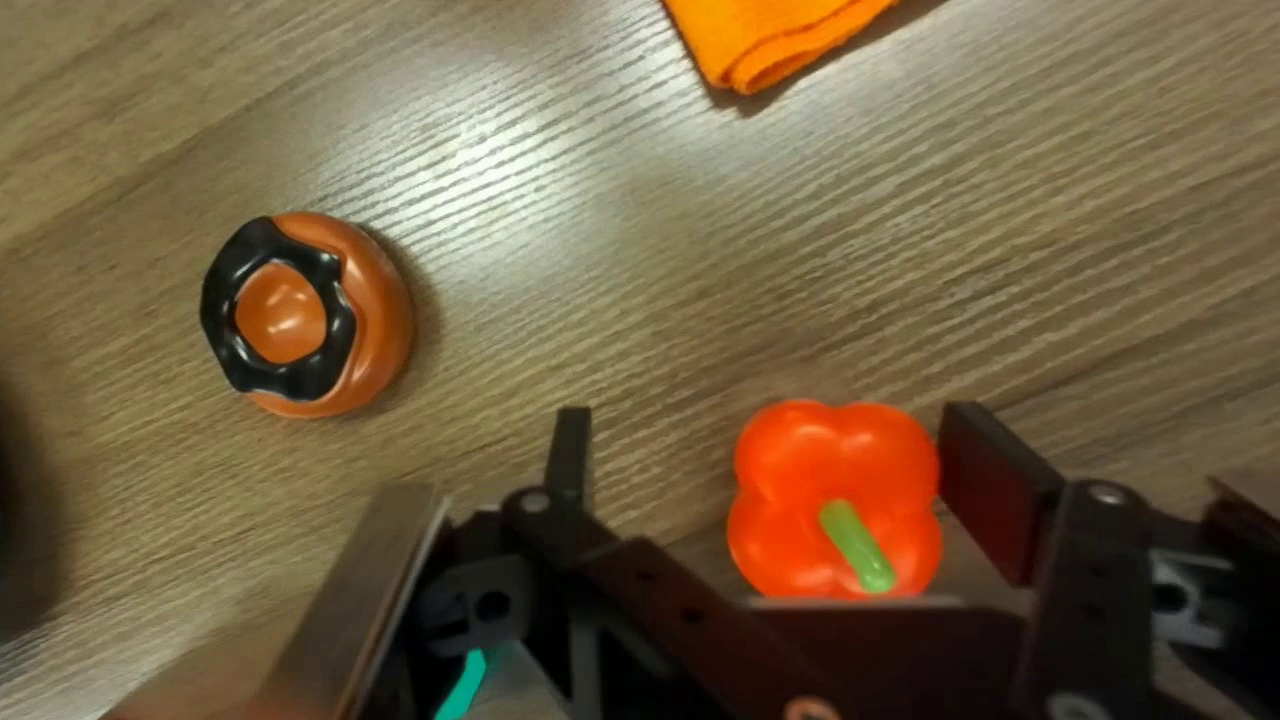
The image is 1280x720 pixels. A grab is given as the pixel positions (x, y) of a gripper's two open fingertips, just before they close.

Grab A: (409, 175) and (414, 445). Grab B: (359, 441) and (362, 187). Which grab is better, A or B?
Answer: B

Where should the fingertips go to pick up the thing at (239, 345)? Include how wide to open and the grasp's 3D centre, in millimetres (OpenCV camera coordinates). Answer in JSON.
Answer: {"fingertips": [[316, 180], [332, 445]], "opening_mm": 81, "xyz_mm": [-97, -15, 224]}

